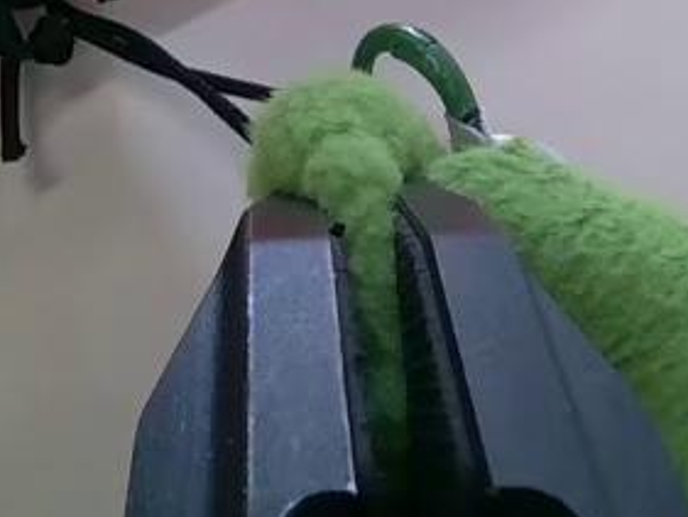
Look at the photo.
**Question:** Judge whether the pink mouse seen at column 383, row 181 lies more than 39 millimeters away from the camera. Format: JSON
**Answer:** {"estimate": null}

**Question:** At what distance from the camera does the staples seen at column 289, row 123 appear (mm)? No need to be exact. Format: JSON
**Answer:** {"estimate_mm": null}

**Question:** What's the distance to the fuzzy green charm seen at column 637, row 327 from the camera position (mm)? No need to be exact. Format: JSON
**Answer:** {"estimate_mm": 89}

